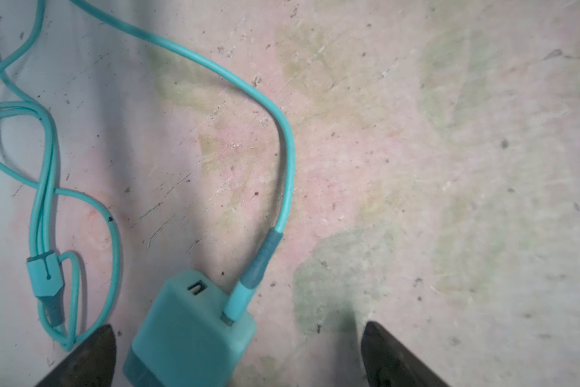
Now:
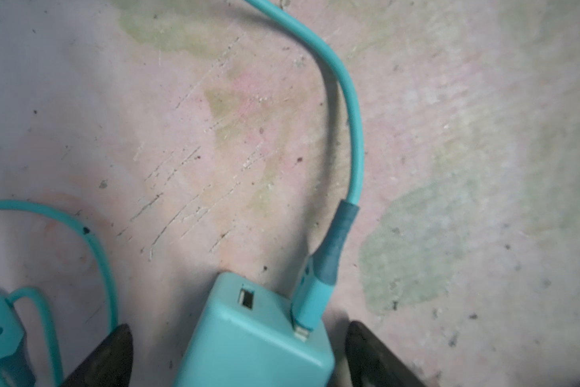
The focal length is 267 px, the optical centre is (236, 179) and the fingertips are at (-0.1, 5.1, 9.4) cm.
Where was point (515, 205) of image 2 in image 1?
[427, 261]
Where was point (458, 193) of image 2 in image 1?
[377, 242]
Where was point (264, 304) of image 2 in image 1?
[209, 296]
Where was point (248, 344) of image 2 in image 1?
[186, 319]
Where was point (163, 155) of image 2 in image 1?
[166, 176]
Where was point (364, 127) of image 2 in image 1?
[305, 176]
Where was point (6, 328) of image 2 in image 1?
[53, 276]
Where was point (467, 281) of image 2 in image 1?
[382, 322]
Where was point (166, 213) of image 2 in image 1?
[162, 217]
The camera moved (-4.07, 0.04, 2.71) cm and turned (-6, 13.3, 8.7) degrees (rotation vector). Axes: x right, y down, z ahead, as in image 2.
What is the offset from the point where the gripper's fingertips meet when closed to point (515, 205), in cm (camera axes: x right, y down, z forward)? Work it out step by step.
In image 1: (427, 261)
Lens distortion: small
Without the rotation = (427, 261) rotated by (6, -13.3, -8.7) degrees = (349, 202)
Parallax in x = 349 - 515 = -166 px
Pixels from centre = 349 - 236 = 113 px
Depth = (focal length * move right - pixels from centre * move ahead) / parallax = (267 * (-4.07) - 113 * 2.71) / (-166) = (-1086.69 - 306.23) / (-166) = -1392.92 / (-166) = 8.4 cm
Right of the camera = (x - centre x) * depth / focal length = (515 - 236) * 8.4 / 267 = 8.8 cm
Down from the camera = (y - centre y) * depth / focal length = (205 - 179) * 8.4 / 267 = 0.8 cm
Offset = (right, down, depth) - fingertips = (8.8, 0.8, 8.4) - (-0.1, 5.1, 9.4) = (8.9, -4.3, -1.0) cm
Between the fingers? no
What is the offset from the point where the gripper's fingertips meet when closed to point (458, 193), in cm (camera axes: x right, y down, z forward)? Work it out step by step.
In image 1: (377, 242)
Lens distortion: small
Without the rotation = (377, 242) rotated by (6, -13.3, -8.7) degrees = (309, 194)
Parallax in x = 309 - 458 = -149 px
Pixels from centre = 309 - 236 = 73 px
Depth = (focal length * move right - pixels from centre * move ahead) / parallax = (267 * (-4.07) - 73 * 2.71) / (-149) = (-1086.69 - 197.83) / (-149) = -1284.52 / (-149) = 8.6 cm
Right of the camera = (x - centre x) * depth / focal length = (458 - 236) * 8.6 / 267 = 7.2 cm
Down from the camera = (y - centre y) * depth / focal length = (193 - 179) * 8.6 / 267 = 0.5 cm
Offset = (right, down, depth) - fingertips = (7.2, 0.5, 8.6) - (-0.1, 5.1, 9.4) = (7.3, -4.6, -0.8) cm
Between the fingers? no
